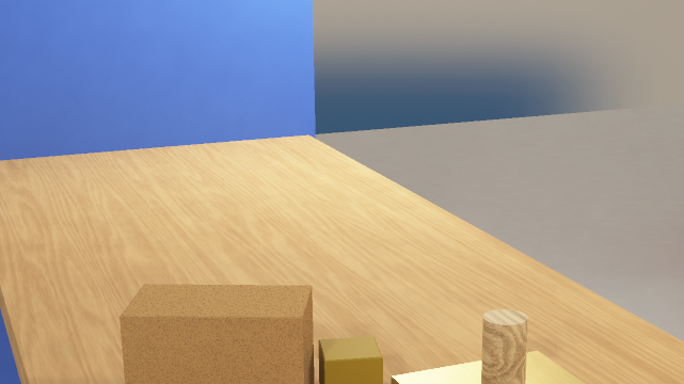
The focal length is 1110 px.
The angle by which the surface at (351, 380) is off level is 90 degrees.
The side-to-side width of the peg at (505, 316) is 3 cm.
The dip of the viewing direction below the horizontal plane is 14 degrees.
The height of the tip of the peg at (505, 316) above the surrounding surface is 6 cm.
